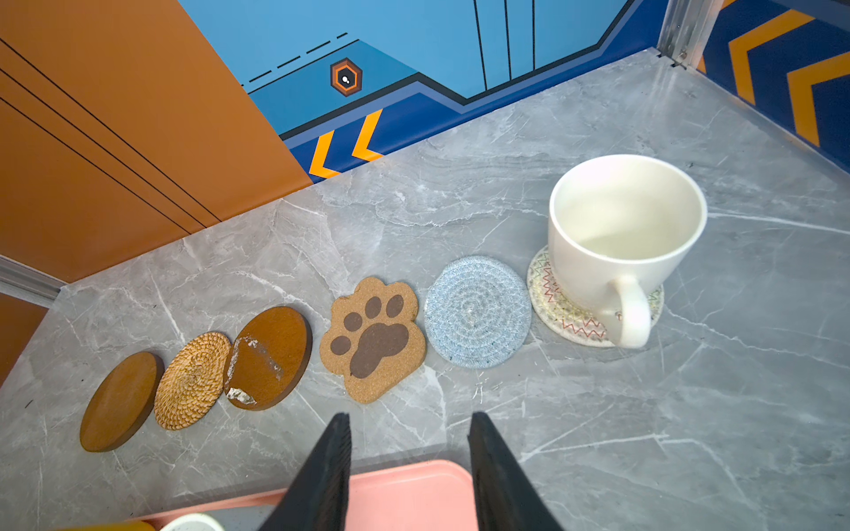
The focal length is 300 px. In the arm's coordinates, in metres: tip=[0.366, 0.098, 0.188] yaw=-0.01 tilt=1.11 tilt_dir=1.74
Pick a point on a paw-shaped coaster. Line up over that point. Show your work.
Paw-shaped coaster: at (373, 337)
Spot straight below the gripper: (488, 458)
Offset right in the picture ≈ -0.103 m
Offset up in the picture ≈ 0.102 m
Picture right, in the arm's axes = (cos(yaw), sin(yaw)) = (cos(-0.01), sin(-0.01)) = (1.000, -0.010)
Picture up, in the arm's axes = (-sin(yaw), cos(yaw)) = (0.010, 1.000)
Move = offset right × picture right + offset up × picture up = -0.103 × (1.000, -0.010) + 0.102 × (0.010, 1.000) = (-0.102, 0.103) m
Goal = tip + move = (0.366, 0.098) + (-0.102, 0.103) = (0.264, 0.201) m
Distance to move = √((-0.102)² + 0.103²) = 0.145 m
Lined up to begin with (within 0.02 m)? 0.145 ≥ 0.02, so no
